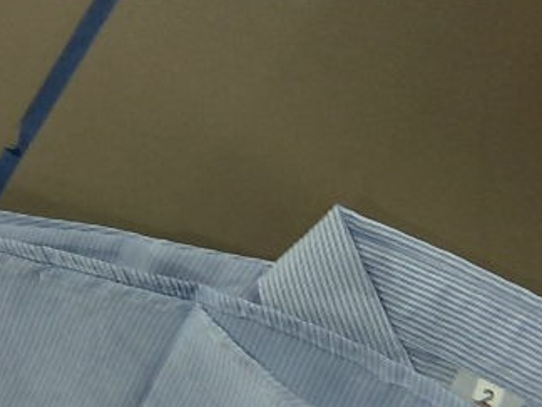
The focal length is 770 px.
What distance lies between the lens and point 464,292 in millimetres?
289

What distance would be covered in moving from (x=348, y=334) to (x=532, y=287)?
7.0 cm

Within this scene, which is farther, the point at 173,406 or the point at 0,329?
the point at 0,329

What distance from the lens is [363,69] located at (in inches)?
12.10

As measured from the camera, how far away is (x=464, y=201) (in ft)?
0.974

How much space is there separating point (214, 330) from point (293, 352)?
0.032m

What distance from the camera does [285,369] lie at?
0.293 metres

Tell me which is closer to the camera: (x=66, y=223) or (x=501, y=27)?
(x=501, y=27)

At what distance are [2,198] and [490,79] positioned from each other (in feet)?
0.689

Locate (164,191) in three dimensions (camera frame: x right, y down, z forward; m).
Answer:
(-0.044, -0.005, 0.322)

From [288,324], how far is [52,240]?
0.109 m

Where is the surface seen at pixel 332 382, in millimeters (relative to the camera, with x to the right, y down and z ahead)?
(23, 68, 290)

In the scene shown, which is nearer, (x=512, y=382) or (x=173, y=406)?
(x=512, y=382)

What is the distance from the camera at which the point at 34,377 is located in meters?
0.320

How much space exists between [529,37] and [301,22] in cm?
8.7

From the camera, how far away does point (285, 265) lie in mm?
300

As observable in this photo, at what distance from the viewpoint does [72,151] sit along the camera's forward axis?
1.090 ft

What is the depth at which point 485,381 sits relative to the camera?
0.939ft

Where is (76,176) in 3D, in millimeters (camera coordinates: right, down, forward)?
(-84, -11, 331)

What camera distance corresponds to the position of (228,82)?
0.319m

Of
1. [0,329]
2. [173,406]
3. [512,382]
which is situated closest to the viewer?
[512,382]

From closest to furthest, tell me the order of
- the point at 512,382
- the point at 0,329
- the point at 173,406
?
the point at 512,382, the point at 173,406, the point at 0,329
